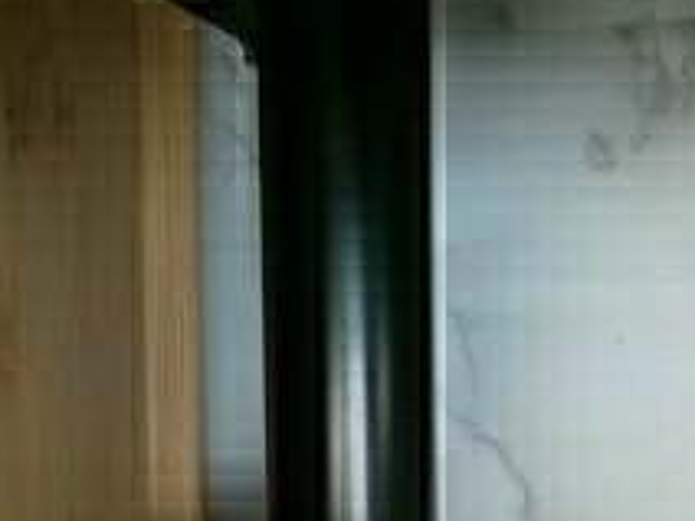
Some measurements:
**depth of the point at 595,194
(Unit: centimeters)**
20.2 cm.

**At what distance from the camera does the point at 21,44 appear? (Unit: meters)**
That's 0.143 m.

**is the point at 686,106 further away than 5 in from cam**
yes

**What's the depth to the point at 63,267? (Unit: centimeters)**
The point at 63,267 sits about 15.7 cm away.

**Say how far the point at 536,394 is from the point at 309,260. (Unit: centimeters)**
Around 10.0 cm, point to point.

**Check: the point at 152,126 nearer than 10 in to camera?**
yes

